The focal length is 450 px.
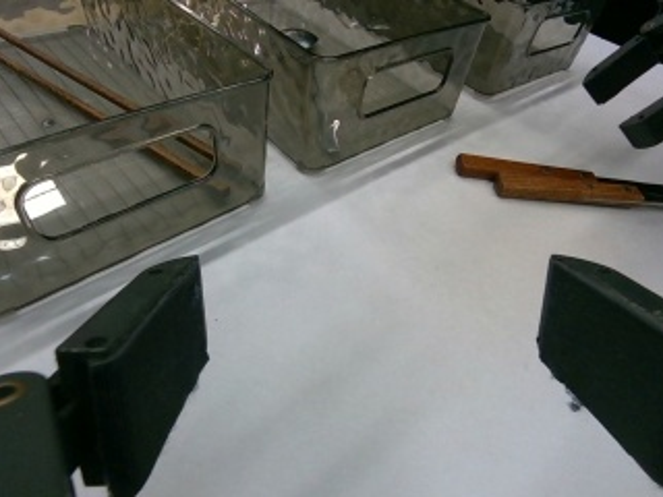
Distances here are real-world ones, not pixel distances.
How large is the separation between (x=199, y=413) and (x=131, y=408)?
0.12 m

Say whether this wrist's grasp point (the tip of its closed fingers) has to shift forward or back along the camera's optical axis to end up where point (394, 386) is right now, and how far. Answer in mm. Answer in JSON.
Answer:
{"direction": "forward", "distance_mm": 80}

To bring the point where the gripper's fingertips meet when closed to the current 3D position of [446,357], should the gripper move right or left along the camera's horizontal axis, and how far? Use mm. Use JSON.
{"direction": "right", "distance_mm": 42}

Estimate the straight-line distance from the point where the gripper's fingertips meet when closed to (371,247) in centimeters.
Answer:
13.5

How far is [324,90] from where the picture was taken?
23.9cm

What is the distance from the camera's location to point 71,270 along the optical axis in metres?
0.20

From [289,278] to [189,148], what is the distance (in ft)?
0.38

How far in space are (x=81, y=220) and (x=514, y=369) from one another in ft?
0.74

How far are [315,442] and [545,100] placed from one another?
36.1 centimetres

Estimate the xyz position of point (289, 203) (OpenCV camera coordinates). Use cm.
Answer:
(-2.5, -2.6, 26.4)

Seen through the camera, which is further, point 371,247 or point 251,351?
point 371,247

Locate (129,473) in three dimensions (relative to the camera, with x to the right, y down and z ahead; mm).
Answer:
(-31, 34, 68)

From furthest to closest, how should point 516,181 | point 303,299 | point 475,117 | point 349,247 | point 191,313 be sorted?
point 475,117 → point 516,181 → point 349,247 → point 303,299 → point 191,313

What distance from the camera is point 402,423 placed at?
7.19 inches

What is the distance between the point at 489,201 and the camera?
0.945ft

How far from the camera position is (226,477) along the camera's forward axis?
161 mm

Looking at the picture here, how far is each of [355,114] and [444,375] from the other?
158 mm

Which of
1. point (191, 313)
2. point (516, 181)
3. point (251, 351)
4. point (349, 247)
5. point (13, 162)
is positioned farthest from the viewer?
point (516, 181)

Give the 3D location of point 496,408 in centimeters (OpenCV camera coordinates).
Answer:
(7.1, 6.9, 19.2)

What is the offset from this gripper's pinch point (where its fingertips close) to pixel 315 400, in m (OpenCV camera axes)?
(-0.018, 0.055, 0.071)

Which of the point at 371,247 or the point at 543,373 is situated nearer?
the point at 543,373

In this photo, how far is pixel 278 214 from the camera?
0.26 meters

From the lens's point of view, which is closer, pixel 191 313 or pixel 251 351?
pixel 191 313

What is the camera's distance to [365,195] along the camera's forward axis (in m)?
0.28

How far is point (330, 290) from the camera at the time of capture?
0.22 m

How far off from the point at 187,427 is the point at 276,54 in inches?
7.60

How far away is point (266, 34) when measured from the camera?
0.25 metres
